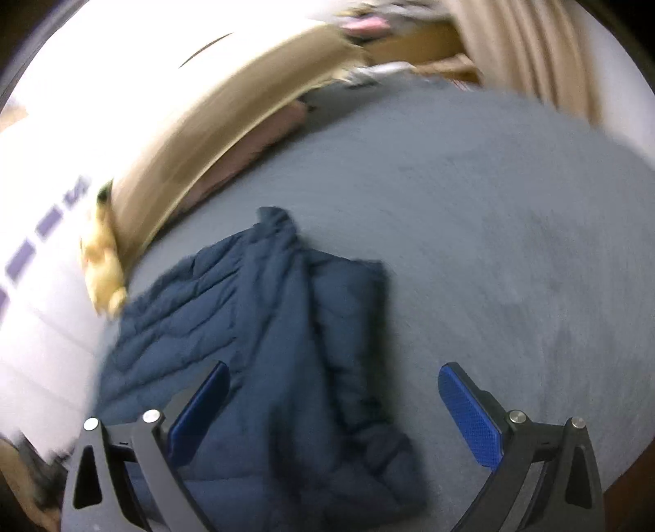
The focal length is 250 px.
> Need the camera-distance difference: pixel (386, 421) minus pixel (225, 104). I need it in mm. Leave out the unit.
-324
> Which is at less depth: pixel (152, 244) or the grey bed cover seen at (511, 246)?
grey bed cover seen at (511, 246)
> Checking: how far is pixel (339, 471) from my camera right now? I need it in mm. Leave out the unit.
96
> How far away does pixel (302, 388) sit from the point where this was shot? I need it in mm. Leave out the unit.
127
